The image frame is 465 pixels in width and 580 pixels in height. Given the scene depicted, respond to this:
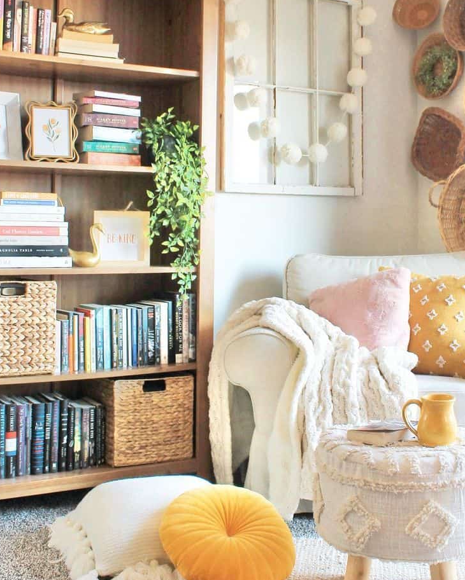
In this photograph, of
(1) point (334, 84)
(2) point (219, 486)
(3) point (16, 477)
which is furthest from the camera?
(1) point (334, 84)

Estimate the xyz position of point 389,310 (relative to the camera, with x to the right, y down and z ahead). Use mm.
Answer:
(562, 72, 2884)

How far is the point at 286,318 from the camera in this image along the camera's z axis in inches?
108

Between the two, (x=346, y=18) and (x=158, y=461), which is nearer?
(x=158, y=461)

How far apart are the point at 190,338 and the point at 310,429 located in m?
0.68

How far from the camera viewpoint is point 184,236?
293 centimetres

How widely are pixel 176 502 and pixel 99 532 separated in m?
0.24

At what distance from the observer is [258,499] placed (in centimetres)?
224

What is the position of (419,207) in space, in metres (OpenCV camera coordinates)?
(0.91, -0.40, 3.90)

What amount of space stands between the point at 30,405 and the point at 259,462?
2.65ft

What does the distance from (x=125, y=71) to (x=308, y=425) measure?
141cm

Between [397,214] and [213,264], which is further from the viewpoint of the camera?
[397,214]

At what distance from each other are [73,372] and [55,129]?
848mm

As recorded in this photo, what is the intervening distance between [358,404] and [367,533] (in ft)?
2.44

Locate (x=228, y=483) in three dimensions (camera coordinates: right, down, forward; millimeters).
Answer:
(-11, 678, 2875)

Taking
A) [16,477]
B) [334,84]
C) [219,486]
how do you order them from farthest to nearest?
[334,84] > [16,477] > [219,486]

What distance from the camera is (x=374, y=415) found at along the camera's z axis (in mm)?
2542

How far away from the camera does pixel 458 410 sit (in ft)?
8.54

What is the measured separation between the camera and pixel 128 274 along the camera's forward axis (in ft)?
10.6

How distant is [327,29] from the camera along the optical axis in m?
3.64

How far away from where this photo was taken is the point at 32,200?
9.00ft

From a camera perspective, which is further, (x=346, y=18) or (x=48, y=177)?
(x=346, y=18)

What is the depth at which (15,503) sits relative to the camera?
289 centimetres
